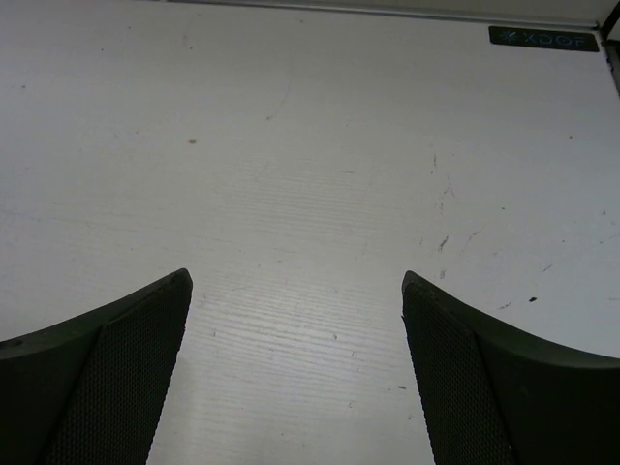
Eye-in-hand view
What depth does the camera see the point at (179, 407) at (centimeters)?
23 cm.
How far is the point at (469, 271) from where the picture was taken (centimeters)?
27 cm.
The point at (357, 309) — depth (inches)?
10 in.
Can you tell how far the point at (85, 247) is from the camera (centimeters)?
29 cm.
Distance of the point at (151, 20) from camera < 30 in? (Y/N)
Y.
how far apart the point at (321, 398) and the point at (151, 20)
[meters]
0.46 m.
